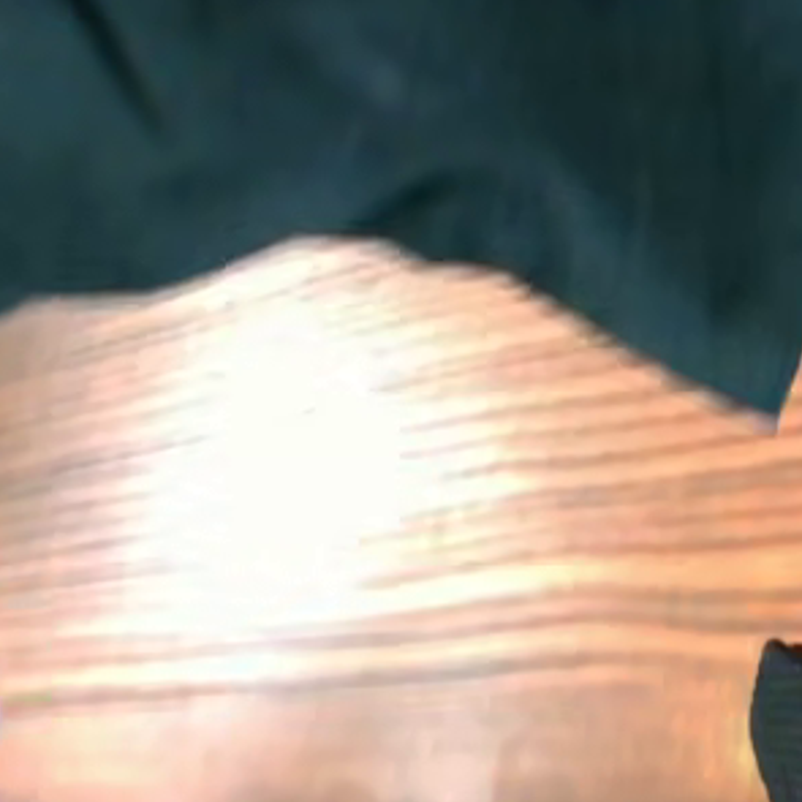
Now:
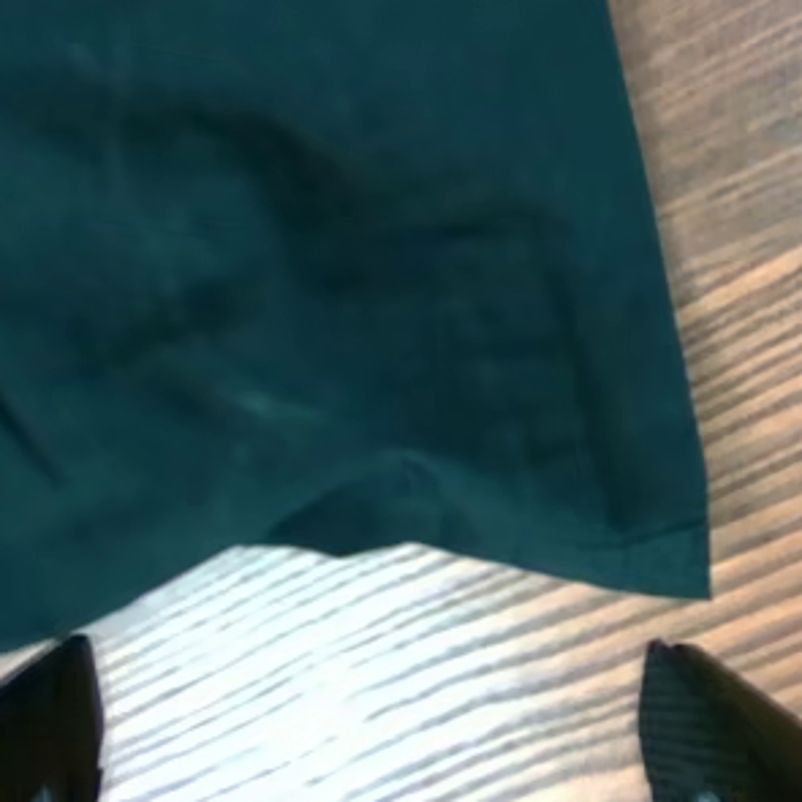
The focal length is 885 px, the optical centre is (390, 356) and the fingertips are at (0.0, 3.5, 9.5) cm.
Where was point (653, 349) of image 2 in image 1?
[793, 138]
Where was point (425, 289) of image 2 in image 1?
[585, 3]
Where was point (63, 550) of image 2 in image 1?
[155, 201]
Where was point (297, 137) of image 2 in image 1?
out of view
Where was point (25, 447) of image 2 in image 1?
[129, 88]
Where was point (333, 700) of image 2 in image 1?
[362, 433]
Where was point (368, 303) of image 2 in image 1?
out of view
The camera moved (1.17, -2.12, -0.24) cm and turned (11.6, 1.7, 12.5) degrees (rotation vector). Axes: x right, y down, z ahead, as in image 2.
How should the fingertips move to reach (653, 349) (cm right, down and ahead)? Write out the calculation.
Match in image 1: (793, 138)
Lens distortion: small
Without the rotation = (793, 138) rotated by (-11.6, -1.7, -12.5) degrees = (713, 247)
Shift in y = 247 - 349 = -102 px
Pixels from centre = 247 - 356 = -109 px
Depth = (focal length × move down - pixels from centre × move ahead) / shift = (885 × (-2.12) - (-109) × (-0.24)) / (-102) = (-1876.2 - 26.16) / (-102) = -1902.36 / (-102) = 18.7 cm
Right of the camera = (x - centre x) × depth / focal length = (653 - 390) × 18.7 / 885 = 5.6 cm
Down from the camera = (y - centre y) × depth / focal length = (349 - 356) × 18.7 / 885 = -0.1 cm
Offset = (right, down, depth) - fingertips = (5.6, -0.1, 18.7) - (0.0, 3.5, 9.5) = (5.6, -3.6, 9.2) cm
If I closed now, would that point be between the fingertips? no
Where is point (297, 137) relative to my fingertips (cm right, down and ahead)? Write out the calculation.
Match in image 1: out of view, so can't triangulate
Depth ≈ 18.6 cm
Right of the camera = (x - centre x) × depth / focal length = (297 - 390) × 18.6 / 885 = -2.0 cm
Down from the camera = (y - centre y) × depth / focal length = (137 - 356) × 18.6 / 885 = -4.6 cm
Offset = (right, down, depth) - fingertips = (-2.0, -4.6, 18.6) - (0.0, 3.5, 9.5) = (-2.0, -8.1, 9.1) cm
If I closed now, would that point be between the fingertips? no
